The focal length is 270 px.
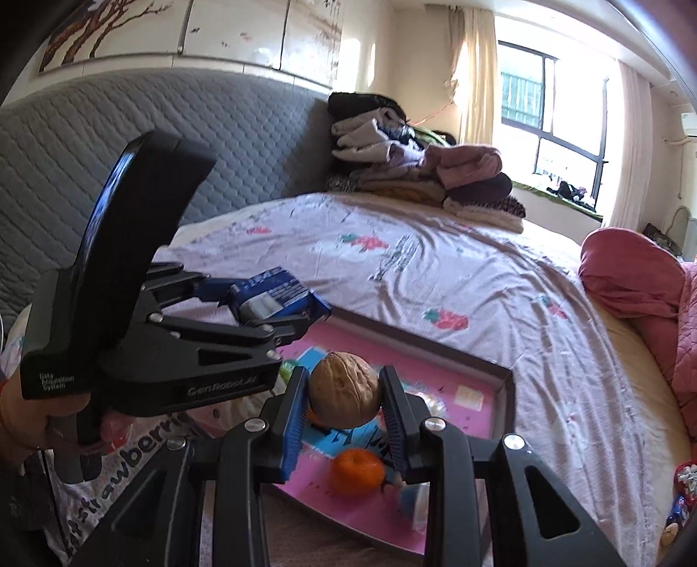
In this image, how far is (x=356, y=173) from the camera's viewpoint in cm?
124.4

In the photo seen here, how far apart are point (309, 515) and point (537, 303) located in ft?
1.71

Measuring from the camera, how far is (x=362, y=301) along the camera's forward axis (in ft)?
1.38

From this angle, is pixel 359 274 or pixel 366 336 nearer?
pixel 366 336

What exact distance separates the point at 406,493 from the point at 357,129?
4.571 feet

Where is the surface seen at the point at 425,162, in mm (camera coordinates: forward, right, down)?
(1142, 393, -700)

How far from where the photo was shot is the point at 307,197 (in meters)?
0.97

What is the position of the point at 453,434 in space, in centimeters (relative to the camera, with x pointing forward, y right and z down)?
(6.8, 3.2, 3.8)

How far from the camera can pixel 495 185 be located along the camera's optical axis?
934 mm

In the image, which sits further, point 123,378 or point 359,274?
point 359,274

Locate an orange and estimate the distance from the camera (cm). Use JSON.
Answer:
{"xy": [357, 473], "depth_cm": 16.4}

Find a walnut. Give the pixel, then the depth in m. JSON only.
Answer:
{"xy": [344, 391], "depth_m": 0.102}

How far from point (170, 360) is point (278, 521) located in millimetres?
154

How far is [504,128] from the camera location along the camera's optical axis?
2.25 meters

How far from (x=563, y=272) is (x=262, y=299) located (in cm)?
77.4

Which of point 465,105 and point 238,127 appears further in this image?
point 465,105

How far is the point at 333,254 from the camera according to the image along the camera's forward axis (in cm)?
54.9

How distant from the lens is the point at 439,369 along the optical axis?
301mm

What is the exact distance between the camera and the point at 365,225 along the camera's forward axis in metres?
0.71
